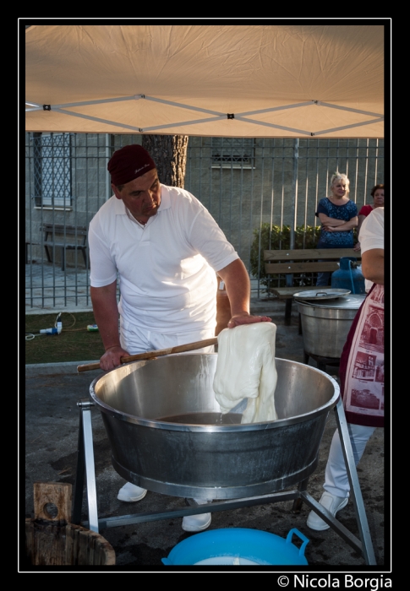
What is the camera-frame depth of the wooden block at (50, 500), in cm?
193.9
